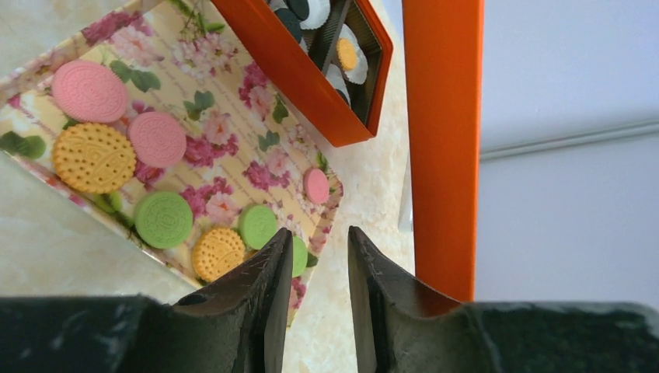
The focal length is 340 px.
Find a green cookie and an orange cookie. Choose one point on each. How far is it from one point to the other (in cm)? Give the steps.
Green cookie: pixel (163, 211), depth ≈ 25.7 cm
Orange cookie: pixel (92, 149), depth ≈ 22.2 cm
Difference in the image plane ≈ 5.4 cm
Depth difference = 25.7 − 22.2 = 3.5 cm
Distance = √(difference in the image plane² + depth difference²) = √(5.4² + 3.5²) = 6.4 cm
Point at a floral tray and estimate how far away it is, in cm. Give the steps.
Position in the image: (165, 43)
Edge pixels: (59, 45), (329, 232)
Span in the image = √((329 − 59)² + (232 − 45)²) = 328 px
True span ≈ 30.3 cm
Depth = focal length × true span ÷ span in the image = 340 × 30.3 ÷ 328 = 31.4 cm
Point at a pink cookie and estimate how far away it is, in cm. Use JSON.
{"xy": [90, 93], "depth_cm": 22.9}
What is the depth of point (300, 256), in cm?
37.5
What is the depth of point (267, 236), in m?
0.337
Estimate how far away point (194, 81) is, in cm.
30.2
